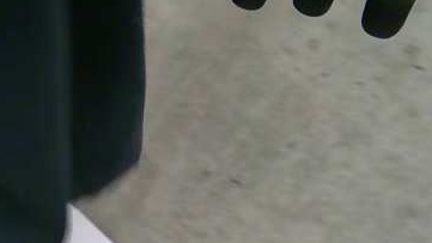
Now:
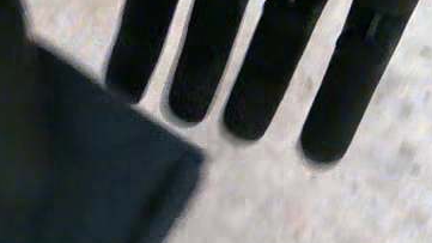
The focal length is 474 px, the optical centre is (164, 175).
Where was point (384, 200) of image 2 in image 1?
[385, 96]
